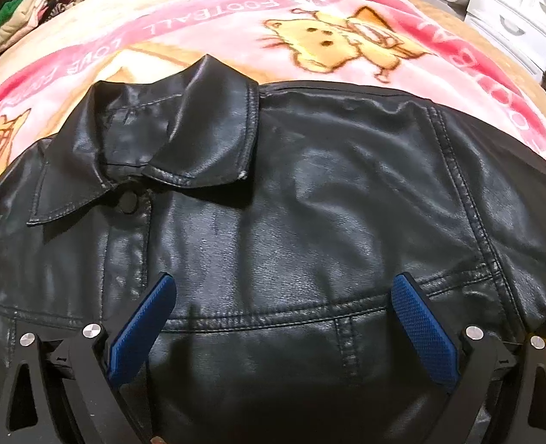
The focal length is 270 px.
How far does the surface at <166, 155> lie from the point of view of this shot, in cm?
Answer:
15.7 cm
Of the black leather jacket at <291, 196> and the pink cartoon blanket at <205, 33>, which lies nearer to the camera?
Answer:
the black leather jacket
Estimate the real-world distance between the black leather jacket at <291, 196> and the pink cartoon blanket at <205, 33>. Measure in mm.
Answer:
297 mm
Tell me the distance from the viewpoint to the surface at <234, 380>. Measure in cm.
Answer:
11.4 cm
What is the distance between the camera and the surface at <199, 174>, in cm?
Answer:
15.5 cm
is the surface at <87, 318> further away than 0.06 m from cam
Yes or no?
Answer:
yes
